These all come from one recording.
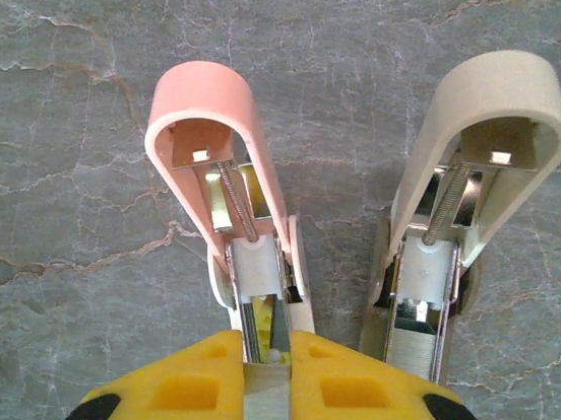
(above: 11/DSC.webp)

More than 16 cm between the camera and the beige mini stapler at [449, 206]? no
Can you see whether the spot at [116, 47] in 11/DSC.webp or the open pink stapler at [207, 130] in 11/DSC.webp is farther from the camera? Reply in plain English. The spot at [116, 47] in 11/DSC.webp is deeper.
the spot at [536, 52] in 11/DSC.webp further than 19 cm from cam no
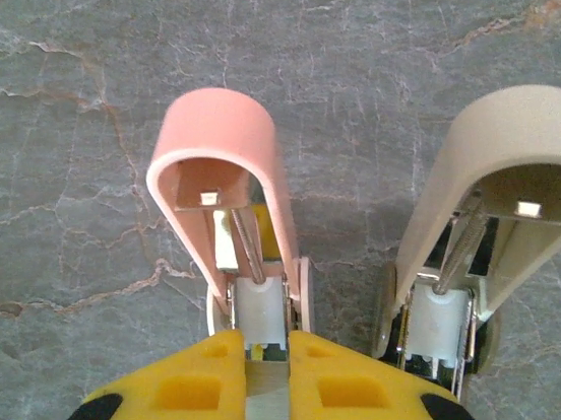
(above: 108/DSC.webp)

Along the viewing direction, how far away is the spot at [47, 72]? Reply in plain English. I'd say 14.8 cm.
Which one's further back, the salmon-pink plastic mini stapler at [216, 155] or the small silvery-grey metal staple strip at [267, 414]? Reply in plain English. It's the small silvery-grey metal staple strip.
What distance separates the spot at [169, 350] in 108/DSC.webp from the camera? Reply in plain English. The camera is 13.0 cm from the spot at [169, 350] in 108/DSC.webp.
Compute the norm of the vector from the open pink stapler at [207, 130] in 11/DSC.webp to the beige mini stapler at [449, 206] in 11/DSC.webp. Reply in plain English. Straight line: 6.2 cm.
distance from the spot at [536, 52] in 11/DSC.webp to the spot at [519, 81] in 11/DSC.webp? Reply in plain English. My estimate is 8.6 cm.
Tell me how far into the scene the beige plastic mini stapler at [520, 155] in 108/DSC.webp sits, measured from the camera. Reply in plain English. Roughly 5.6 cm from the viewpoint.
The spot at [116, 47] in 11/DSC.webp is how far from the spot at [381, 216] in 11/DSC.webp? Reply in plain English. About 12.0 cm apart.
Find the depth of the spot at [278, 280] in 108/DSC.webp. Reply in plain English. Roughly 10.3 cm from the viewpoint.
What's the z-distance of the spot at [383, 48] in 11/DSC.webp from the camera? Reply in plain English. Roughly 13.9 cm.
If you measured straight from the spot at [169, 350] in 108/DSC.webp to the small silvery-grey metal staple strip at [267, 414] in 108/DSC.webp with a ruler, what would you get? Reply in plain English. About 4.6 cm, straight-line.
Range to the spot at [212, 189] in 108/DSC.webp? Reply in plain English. Close to 7.0 cm.
